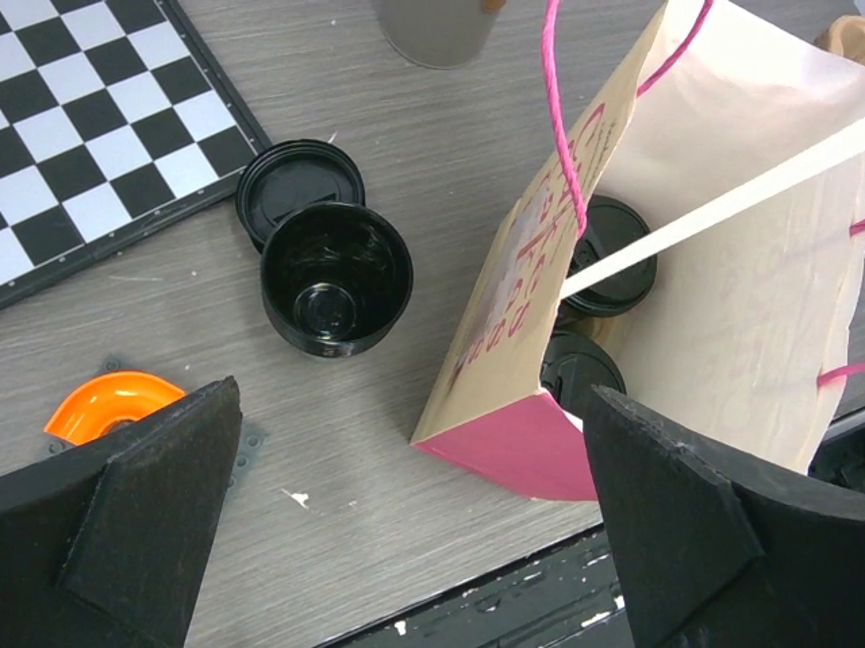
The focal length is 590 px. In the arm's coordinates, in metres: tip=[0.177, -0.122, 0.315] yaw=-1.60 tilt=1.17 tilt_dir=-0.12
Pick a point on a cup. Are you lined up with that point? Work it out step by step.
Cup: pixel (334, 257)
Going straight down, the gripper lands at: (324, 462)
Error right in the image: about -0.005 m
Error up in the image: about 0.135 m
Image right, in the arm's axes = (cos(yaw), sin(yaw)) = (cos(-1.60), sin(-1.60)) = (-0.029, -1.000)
Image up, in the arm's axes = (-sin(yaw), cos(yaw)) = (1.000, -0.029)
Move = error right * image right + error up * image up = -0.005 * (-0.029, -1.000) + 0.135 * (1.000, -0.029) = (0.135, 0.001) m
Goal = tip + move = (0.177, -0.122) + (0.135, 0.001) = (0.312, -0.121) m
Length of the move = sqrt(0.135^2 + 0.001^2) = 0.135 m
Lined up (within 0.02 m)? 0.135 >= 0.02, so no
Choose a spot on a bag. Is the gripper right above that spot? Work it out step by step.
Bag: pixel (733, 336)
Going straight down, the gripper lands at: (324, 462)
Error right in the image: about 0.195 m
Error up in the image: about 0.057 m
Image right, in the arm's axes = (cos(yaw), sin(yaw)) = (cos(-1.60), sin(-1.60)) = (-0.029, -1.000)
Image up, in the arm's axes = (-sin(yaw), cos(yaw)) = (1.000, -0.029)
Move = error right * image right + error up * image up = 0.195 * (-0.029, -1.000) + 0.057 * (1.000, -0.029) = (0.051, -0.197) m
Goal = tip + move = (0.177, -0.122) + (0.051, -0.197) = (0.228, -0.319) m
Length of the move = sqrt(0.051^2 + (-0.197)^2) = 0.203 m
Lined up (within 0.02 m)? 0.203 >= 0.02, so no
